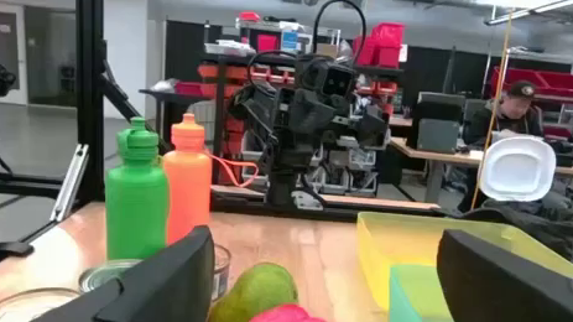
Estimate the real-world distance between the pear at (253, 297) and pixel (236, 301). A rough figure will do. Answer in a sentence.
The distance separating the pear at (253, 297) and pixel (236, 301) is roughly 16 mm.
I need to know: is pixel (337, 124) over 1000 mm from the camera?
nope
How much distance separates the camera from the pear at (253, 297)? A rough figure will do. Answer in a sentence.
The photo places the pear at (253, 297) at a depth of 376 mm.
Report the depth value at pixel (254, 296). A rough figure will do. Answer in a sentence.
Pixel (254, 296) appears at a camera distance of 377 mm.
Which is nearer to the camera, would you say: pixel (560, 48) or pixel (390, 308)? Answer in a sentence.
For pixel (560, 48) versus pixel (390, 308), closer to the camera is pixel (390, 308).
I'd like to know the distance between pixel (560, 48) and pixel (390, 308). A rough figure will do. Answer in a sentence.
The 3D distance between pixel (560, 48) and pixel (390, 308) comes to 5998 mm.
